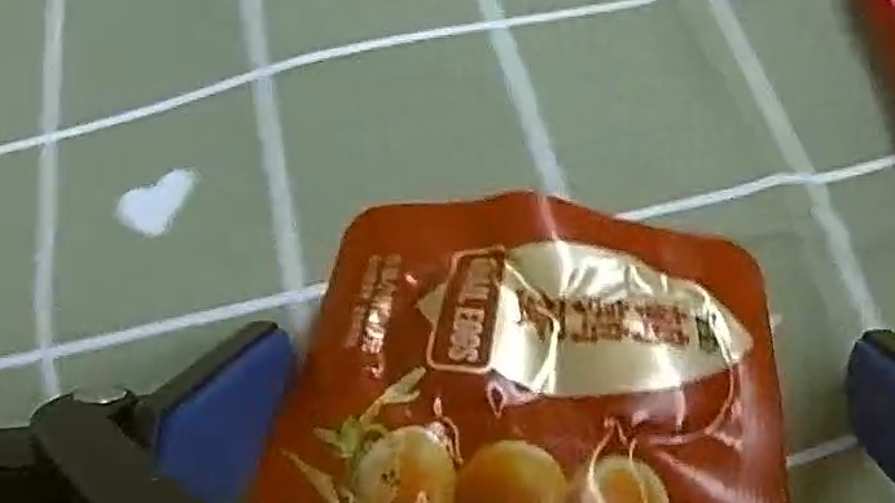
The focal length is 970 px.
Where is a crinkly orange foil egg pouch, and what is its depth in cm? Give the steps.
Position in the image: (535, 406)
Opposite edges: (286, 399), (783, 412)
Span in the image = √((783 − 286)² + (412 − 399)²) = 497 px
True span ≈ 7.2 cm
Distance from the camera = focal length × true span ÷ span in the image = 970 × 7.2 ÷ 497 = 14.1 cm
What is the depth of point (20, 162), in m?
0.174
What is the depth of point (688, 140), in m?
0.182
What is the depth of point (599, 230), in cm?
14.7
